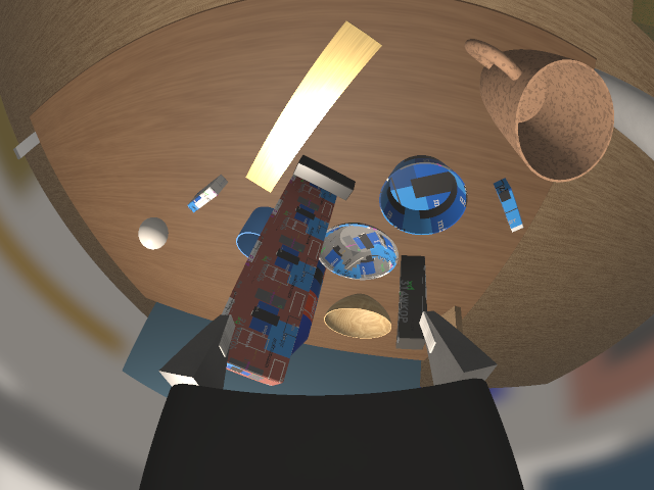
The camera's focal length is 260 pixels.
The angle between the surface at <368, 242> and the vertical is 90 degrees.
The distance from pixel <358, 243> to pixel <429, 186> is 125 millimeters.
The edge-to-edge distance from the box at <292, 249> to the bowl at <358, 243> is 10 millimeters.
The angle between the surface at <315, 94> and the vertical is 90 degrees.
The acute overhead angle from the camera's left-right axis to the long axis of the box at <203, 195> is 33 degrees.
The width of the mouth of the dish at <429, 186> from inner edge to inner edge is 84 millimeters.
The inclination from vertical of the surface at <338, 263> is 39 degrees.
